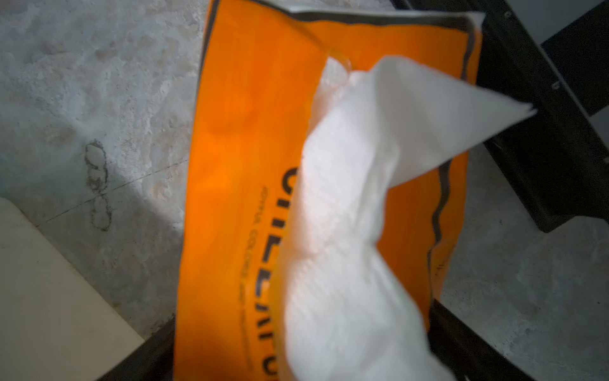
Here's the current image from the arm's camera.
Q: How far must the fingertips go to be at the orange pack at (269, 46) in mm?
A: 95 millimetres.
